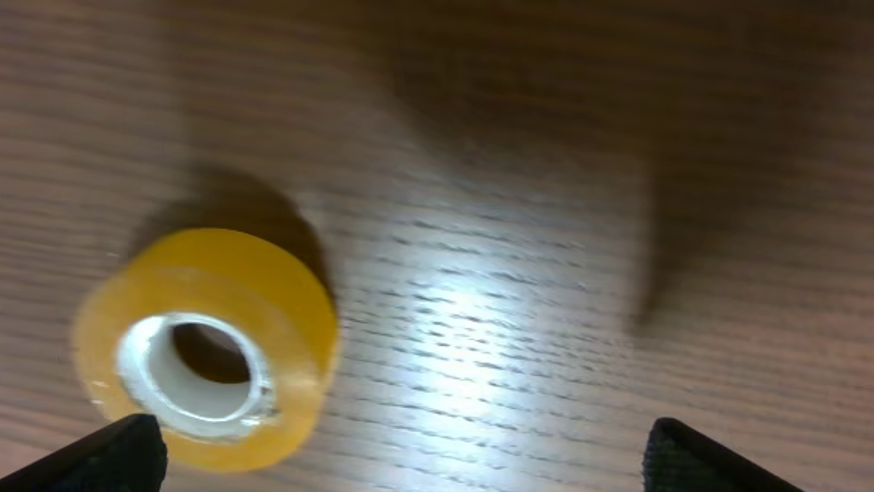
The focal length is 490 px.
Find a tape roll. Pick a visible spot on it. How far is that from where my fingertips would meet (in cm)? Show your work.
Where the fingertips would meet: at (391, 444), depth ≈ 9.5 cm
Tape roll: at (214, 279), depth ≈ 9.1 cm
Forward = object depth − fingertip depth = 9.1 − 9.5 = -0.4 cm
Right of the fingertips ≈ -3.3 cm
Down from the fingertips ≈ -3.2 cm
Distance = √(forward² + right² + down²) = √((-0.4)² + (-3.3)² + (-3.2)²) = 4.6 cm
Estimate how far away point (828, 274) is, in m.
0.097
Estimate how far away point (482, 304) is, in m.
0.108
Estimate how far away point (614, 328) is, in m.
0.108
